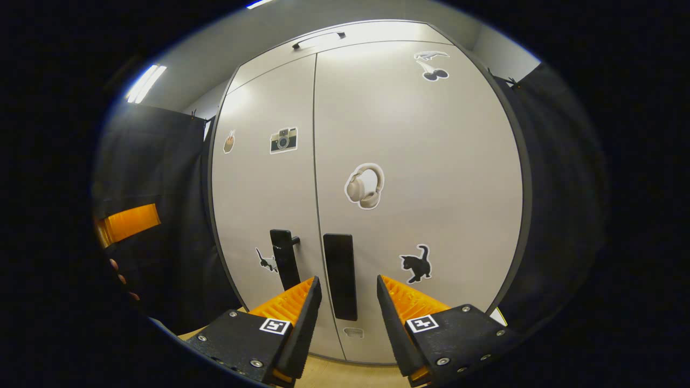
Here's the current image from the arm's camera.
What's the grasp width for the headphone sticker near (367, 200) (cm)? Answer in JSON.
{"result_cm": 4.1}
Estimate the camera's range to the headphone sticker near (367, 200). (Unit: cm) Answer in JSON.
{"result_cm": 18.8}
